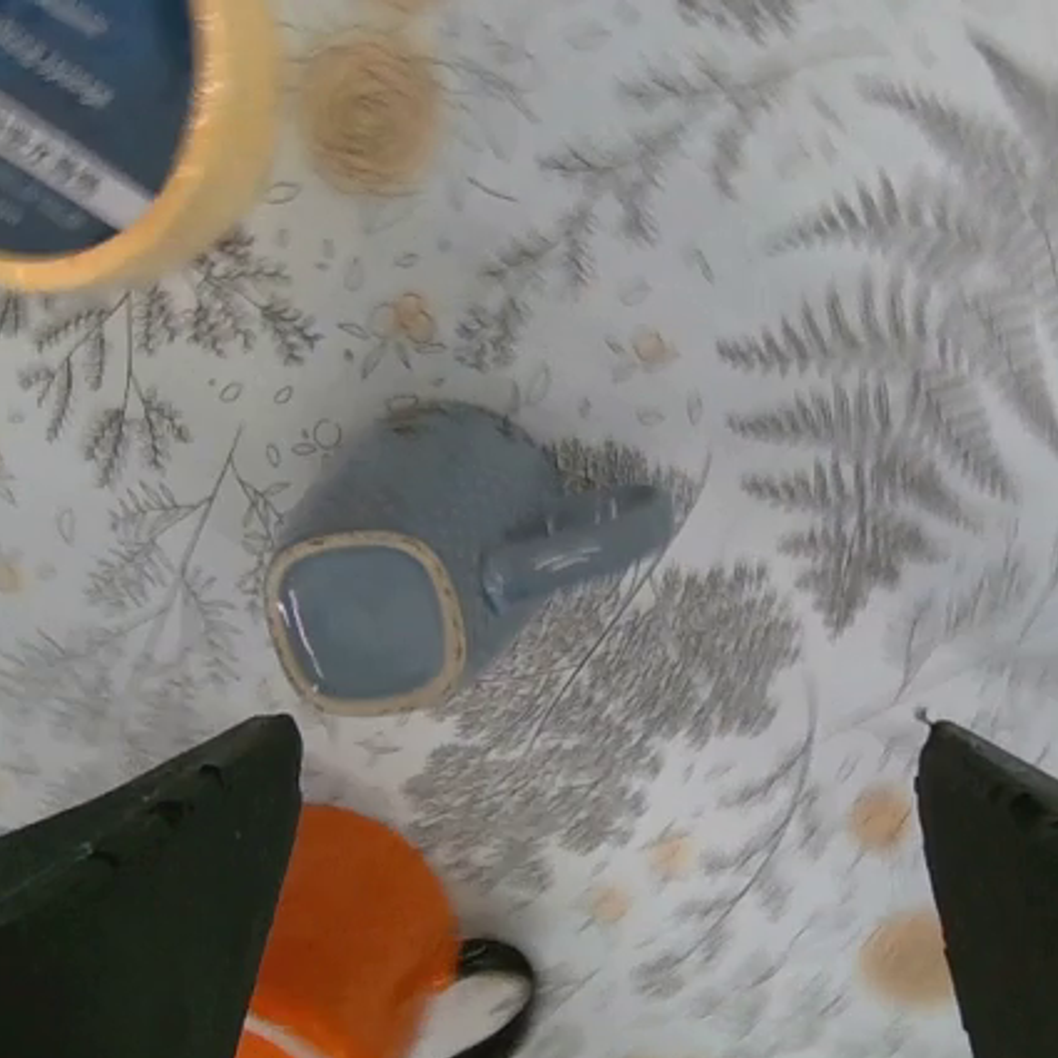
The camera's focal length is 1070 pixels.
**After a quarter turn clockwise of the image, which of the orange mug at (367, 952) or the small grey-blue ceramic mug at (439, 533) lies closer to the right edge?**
the small grey-blue ceramic mug

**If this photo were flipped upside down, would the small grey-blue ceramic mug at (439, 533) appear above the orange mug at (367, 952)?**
no

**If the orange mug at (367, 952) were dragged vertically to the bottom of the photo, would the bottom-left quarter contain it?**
yes

